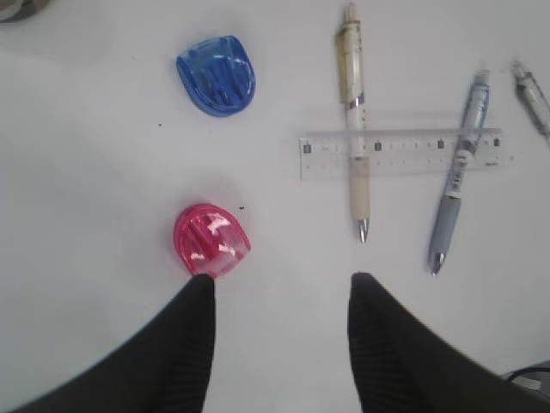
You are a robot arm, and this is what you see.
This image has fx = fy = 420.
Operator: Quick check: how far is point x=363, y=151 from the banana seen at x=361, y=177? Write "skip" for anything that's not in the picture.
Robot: skip
Operator: What's farther from the viewpoint: the blue sharpener or point x=365, y=366? Write "skip" for anything that's not in the picture.
Robot: The blue sharpener is further.
